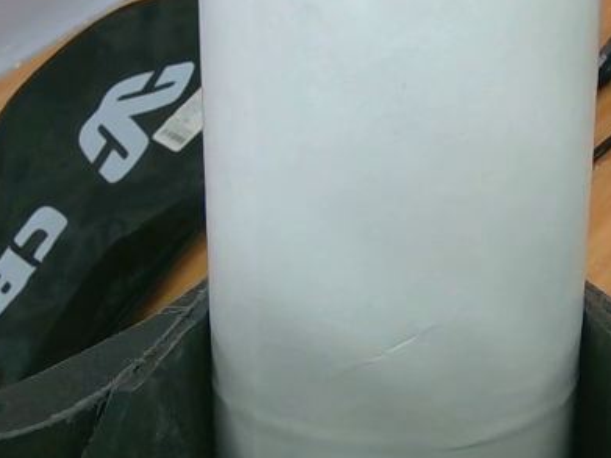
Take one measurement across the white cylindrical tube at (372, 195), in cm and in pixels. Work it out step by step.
Real size: about 5.5 cm
Edges: (207, 195), (588, 195)
Size in pixels = 588 - 207 = 381 px
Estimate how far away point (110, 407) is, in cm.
7.7
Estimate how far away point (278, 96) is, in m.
0.09
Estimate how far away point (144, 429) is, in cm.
8.7
